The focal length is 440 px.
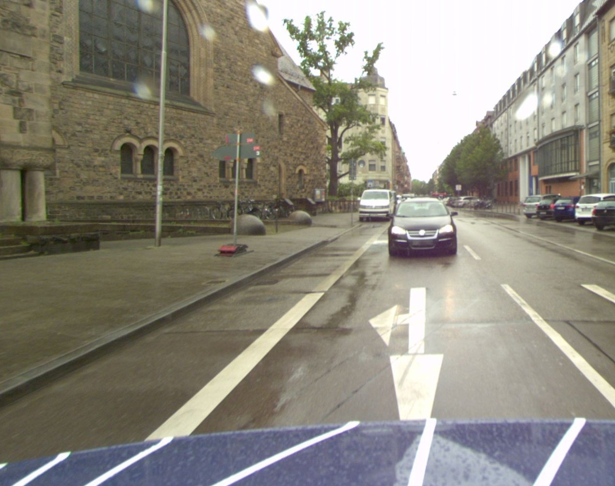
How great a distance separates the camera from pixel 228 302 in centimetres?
794

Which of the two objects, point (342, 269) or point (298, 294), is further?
point (342, 269)

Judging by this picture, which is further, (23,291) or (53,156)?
(53,156)

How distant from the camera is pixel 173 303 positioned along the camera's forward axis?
24.4 feet

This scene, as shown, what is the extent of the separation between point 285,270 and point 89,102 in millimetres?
14715

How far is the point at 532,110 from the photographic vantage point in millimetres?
48909

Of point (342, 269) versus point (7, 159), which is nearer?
point (342, 269)

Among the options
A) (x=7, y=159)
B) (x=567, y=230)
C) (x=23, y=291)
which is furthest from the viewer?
(x=567, y=230)

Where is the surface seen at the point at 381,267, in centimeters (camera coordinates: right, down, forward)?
(181, 57, 1026)

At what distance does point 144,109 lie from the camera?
22999mm

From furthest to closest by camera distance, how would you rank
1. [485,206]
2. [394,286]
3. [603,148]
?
1. [485,206]
2. [603,148]
3. [394,286]

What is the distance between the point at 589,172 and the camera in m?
30.5

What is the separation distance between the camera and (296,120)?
3241cm

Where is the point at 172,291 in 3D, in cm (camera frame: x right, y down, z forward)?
(-205, 77, 841)

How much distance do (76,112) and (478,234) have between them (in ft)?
56.3

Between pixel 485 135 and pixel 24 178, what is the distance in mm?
64857

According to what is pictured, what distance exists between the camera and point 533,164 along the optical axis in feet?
160

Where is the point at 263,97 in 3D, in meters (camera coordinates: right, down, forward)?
(-2.34, -9.06, 28.41)

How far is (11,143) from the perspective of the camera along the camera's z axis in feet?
41.5

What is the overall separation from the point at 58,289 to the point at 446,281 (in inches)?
257

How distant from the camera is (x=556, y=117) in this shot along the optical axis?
39.6 metres

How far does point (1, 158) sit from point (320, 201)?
23.5 m

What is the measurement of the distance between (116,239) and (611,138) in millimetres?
27844
